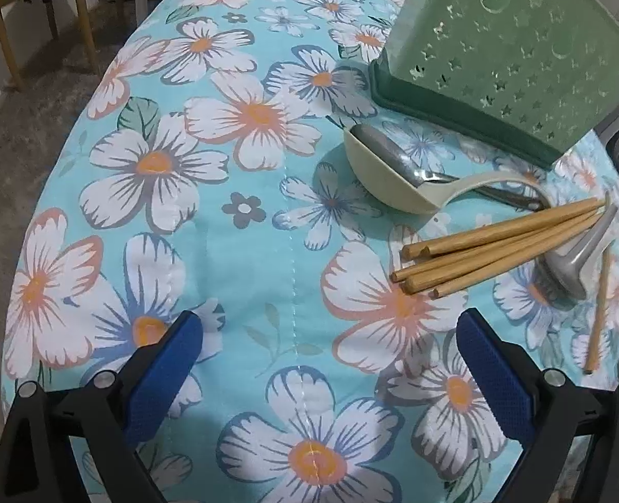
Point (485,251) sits 0.147 m from the camera.
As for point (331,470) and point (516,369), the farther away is point (331,470).
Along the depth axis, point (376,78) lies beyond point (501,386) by 0.116 m.
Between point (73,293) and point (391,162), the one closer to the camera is point (73,293).
